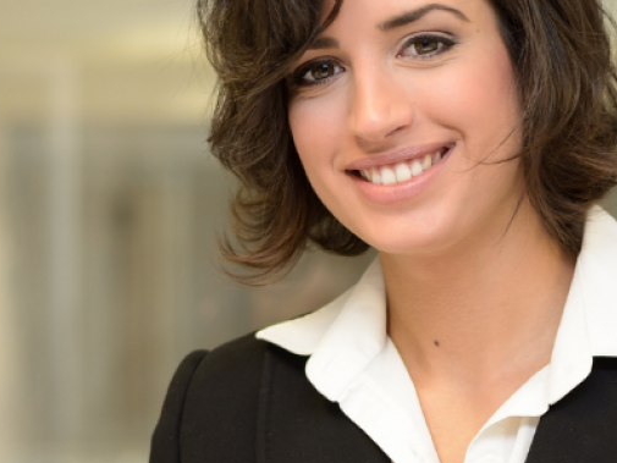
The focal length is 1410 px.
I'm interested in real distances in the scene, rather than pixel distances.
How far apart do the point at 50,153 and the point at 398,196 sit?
4.99 ft

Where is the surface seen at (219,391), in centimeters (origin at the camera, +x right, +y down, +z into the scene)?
(-10, 18, 155)

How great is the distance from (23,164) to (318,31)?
1.48 meters

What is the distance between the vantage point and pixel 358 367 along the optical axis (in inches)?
57.6

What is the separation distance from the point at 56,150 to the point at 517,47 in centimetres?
152

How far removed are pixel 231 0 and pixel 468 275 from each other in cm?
37

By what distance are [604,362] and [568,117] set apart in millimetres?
239

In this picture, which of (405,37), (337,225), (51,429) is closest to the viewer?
(405,37)

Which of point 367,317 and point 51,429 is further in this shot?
point 51,429

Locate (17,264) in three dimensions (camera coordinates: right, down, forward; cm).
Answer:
(-56, 6, 268)

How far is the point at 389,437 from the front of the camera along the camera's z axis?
1411 millimetres

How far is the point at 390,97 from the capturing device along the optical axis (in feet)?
4.34

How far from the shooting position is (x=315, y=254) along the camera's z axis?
2.54m

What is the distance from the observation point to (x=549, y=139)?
1381mm

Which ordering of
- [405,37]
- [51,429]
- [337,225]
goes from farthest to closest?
[51,429] > [337,225] > [405,37]

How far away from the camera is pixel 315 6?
134cm

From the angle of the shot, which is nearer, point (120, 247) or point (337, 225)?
point (337, 225)

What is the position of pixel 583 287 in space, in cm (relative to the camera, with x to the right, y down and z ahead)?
(27, 6, 139)

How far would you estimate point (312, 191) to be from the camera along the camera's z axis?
1.58 meters

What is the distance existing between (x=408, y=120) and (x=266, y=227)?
321mm

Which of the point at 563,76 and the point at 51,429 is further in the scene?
the point at 51,429

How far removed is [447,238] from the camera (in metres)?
1.35

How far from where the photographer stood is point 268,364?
155 centimetres
